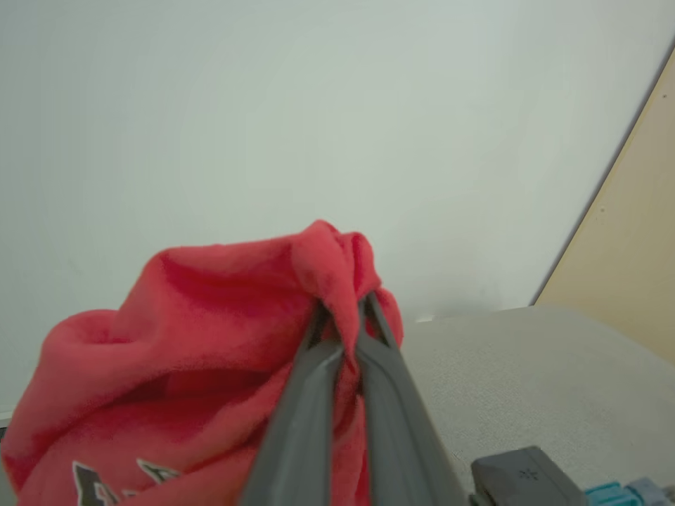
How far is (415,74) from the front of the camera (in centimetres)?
75.1

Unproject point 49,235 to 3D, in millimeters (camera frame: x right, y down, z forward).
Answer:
(-439, -27, 510)

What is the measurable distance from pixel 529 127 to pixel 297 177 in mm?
779

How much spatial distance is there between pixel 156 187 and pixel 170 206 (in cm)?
3.8

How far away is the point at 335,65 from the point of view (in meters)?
0.65

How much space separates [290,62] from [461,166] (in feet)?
1.84

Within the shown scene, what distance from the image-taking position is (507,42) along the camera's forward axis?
0.85m

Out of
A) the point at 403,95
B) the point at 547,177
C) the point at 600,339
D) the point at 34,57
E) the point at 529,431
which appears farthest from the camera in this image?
the point at 547,177

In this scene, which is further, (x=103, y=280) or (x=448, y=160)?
(x=448, y=160)

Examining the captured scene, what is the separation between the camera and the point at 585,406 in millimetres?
593

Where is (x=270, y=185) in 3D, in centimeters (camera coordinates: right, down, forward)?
(-13.2, -13.1, 67.9)

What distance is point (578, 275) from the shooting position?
4.775 ft

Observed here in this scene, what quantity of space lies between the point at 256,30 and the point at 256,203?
0.29 m

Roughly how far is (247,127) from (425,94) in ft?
1.39

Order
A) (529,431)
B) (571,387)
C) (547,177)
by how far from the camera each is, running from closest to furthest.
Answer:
(529,431)
(571,387)
(547,177)

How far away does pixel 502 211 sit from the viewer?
3.811 ft

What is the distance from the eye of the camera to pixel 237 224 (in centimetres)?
67.5

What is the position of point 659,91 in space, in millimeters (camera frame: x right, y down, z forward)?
(1205, -609, 1242)

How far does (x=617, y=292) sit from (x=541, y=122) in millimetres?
812

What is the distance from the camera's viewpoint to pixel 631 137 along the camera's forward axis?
4.337ft

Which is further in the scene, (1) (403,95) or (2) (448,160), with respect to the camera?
(2) (448,160)

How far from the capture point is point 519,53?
886mm

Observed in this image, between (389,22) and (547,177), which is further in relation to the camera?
(547,177)
